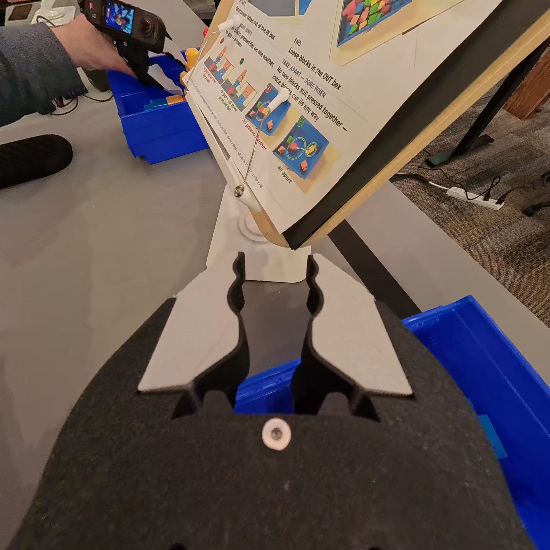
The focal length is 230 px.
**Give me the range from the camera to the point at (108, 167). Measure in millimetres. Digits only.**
490

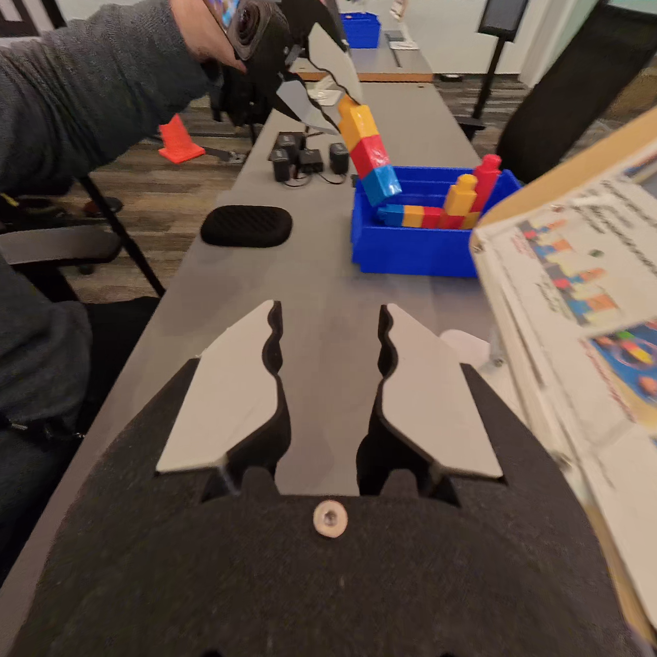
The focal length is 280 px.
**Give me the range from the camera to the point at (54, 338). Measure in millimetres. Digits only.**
362

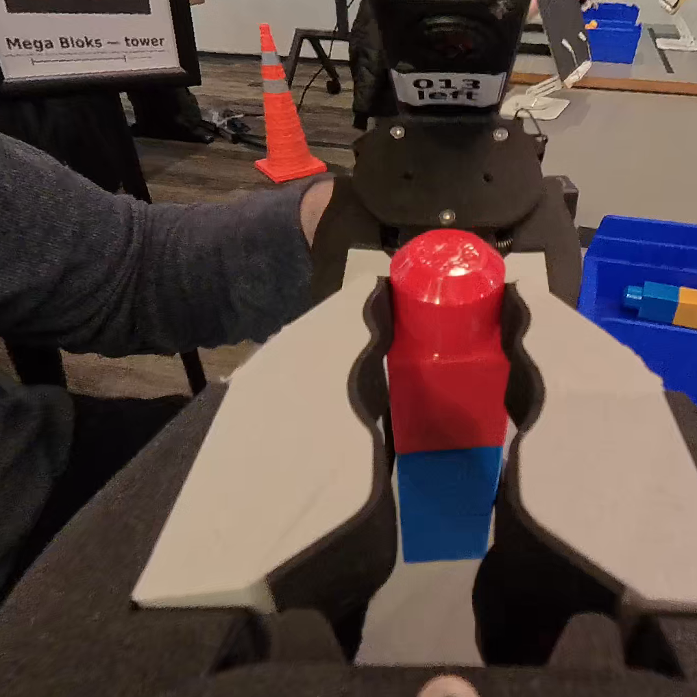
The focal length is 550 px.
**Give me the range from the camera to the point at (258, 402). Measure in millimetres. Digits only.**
92

